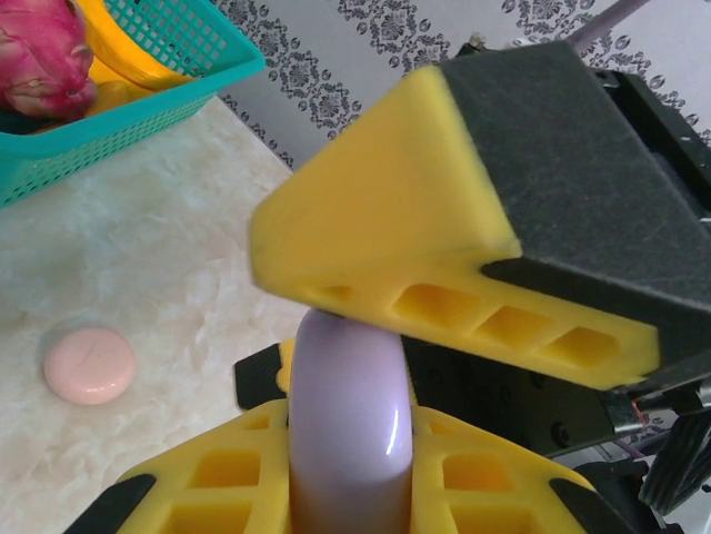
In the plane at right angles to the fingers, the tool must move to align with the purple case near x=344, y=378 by 0 cm to the left and 3 cm up.
